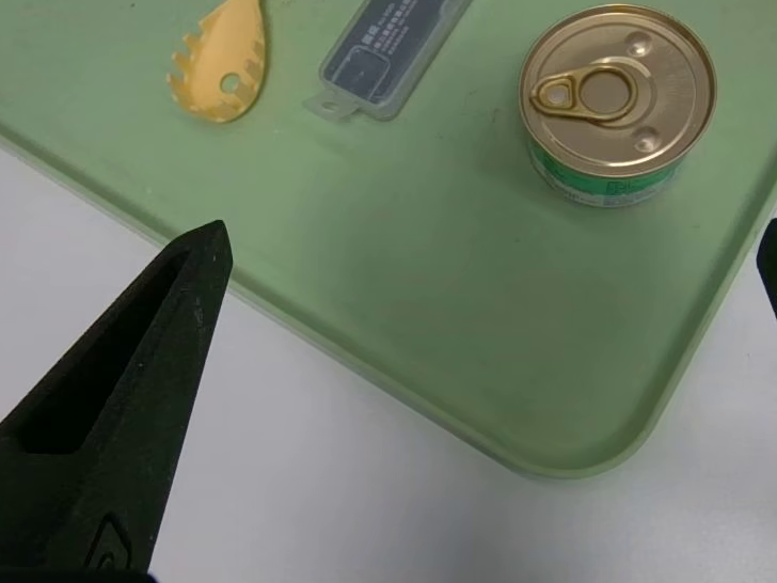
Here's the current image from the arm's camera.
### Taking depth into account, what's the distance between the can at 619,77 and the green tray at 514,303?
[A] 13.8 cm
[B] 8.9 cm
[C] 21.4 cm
[B] 8.9 cm

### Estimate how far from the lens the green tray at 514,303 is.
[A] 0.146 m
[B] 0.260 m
[B] 0.260 m

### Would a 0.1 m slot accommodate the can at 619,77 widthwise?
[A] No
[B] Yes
[B] Yes

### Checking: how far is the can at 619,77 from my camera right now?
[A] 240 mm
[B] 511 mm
[A] 240 mm

